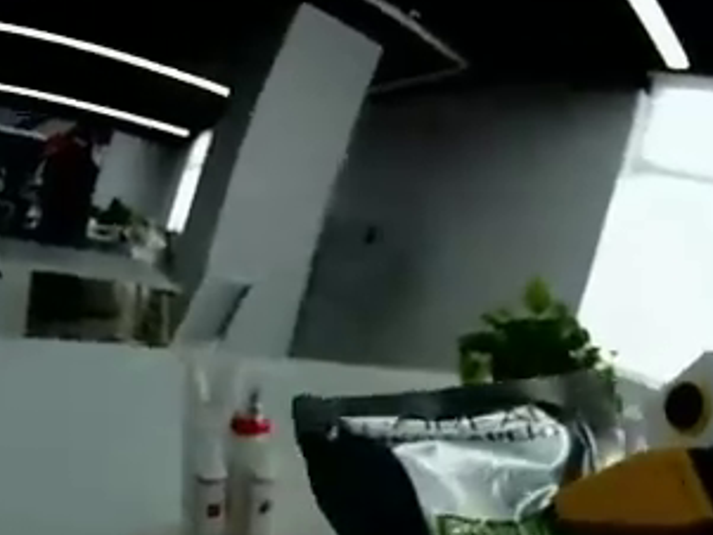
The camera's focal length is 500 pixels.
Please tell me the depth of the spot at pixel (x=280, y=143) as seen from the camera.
Roughly 3.03m.
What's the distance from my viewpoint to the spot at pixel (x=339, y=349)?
Roughly 3.76m.
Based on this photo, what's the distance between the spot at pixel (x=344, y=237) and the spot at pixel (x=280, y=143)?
Roughly 1.19m.
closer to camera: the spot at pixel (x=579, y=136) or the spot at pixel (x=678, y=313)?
The spot at pixel (x=678, y=313).
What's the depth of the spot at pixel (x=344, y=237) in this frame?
Roughly 4.02m.
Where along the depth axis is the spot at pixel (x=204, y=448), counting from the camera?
Roughly 0.44m.
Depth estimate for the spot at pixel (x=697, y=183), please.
Roughly 2.23m.
